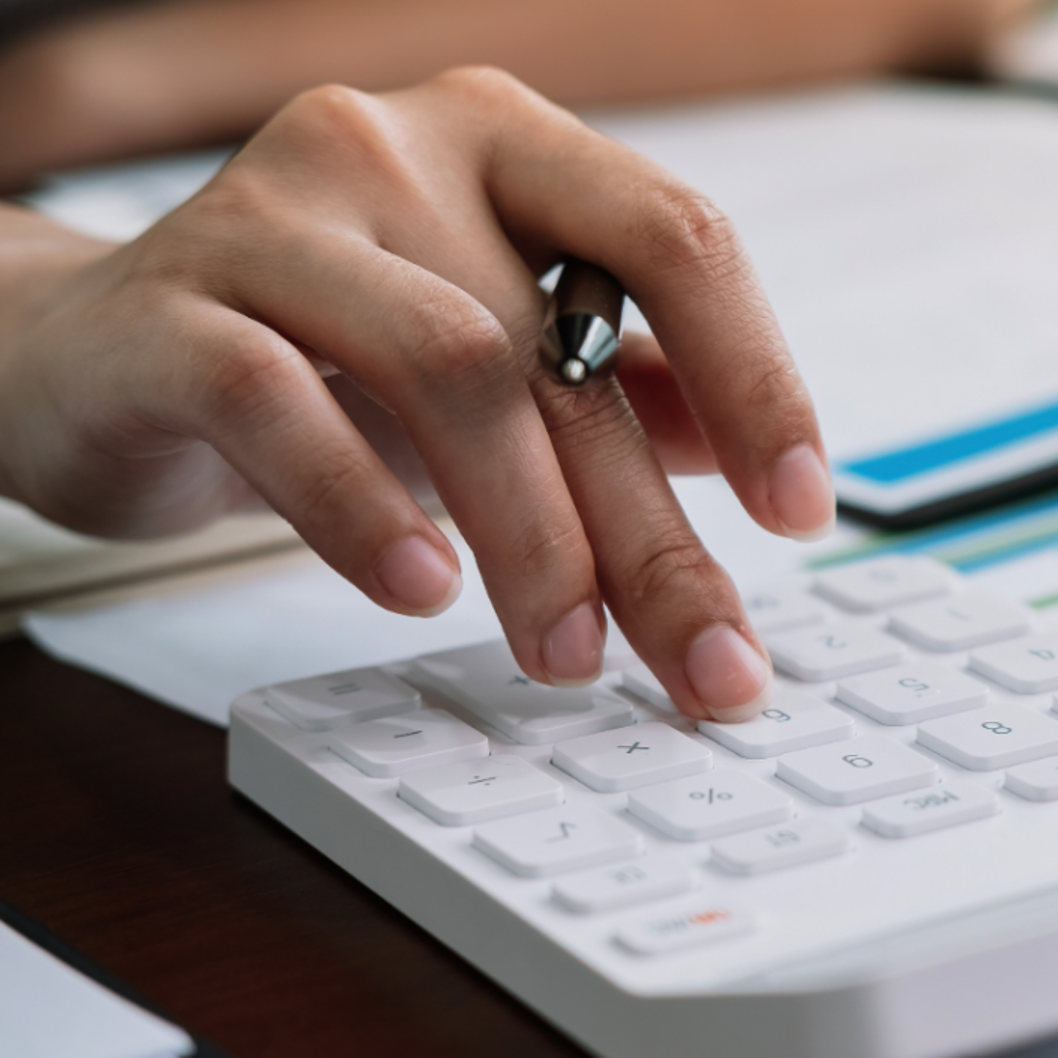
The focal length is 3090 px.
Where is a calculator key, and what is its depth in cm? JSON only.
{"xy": [519, 697], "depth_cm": 35.4}
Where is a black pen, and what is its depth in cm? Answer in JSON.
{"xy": [583, 323], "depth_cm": 37.2}
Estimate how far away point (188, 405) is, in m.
0.369
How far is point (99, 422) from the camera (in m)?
0.386
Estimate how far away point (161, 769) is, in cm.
36.5
